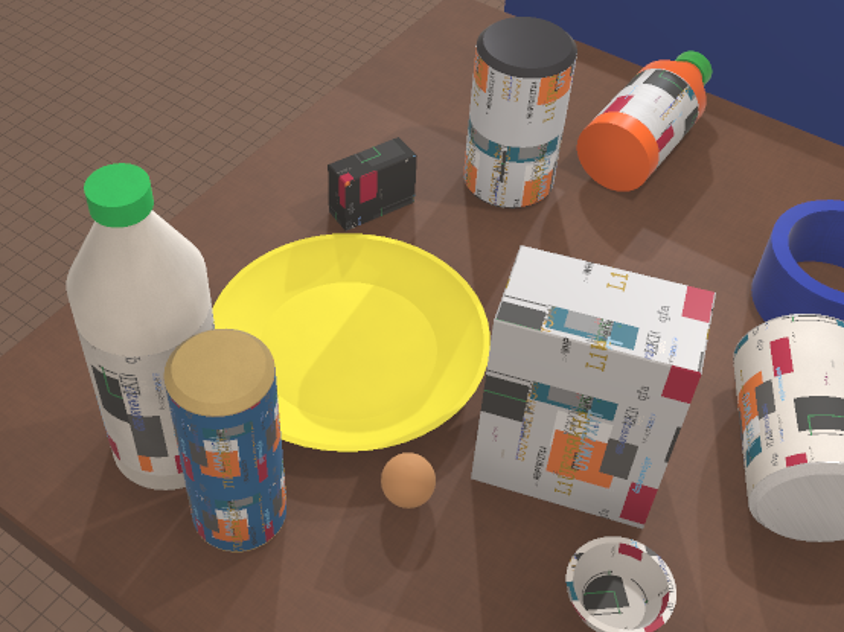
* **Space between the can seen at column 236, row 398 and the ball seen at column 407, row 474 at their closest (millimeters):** 54
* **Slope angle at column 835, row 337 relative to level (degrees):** 13
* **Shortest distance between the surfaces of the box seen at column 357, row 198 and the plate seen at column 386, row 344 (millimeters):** 20
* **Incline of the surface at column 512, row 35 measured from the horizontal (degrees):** 0
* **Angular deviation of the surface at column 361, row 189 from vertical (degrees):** 0
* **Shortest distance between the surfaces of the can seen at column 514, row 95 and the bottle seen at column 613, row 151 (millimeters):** 16
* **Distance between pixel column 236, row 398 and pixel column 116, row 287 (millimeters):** 78
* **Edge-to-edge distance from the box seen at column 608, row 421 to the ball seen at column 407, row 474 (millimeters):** 23
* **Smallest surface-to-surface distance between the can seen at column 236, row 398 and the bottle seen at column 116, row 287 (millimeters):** 6
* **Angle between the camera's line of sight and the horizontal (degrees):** 49
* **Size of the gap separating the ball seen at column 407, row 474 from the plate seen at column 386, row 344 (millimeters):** 8
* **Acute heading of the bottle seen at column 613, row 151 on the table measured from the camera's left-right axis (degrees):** 55
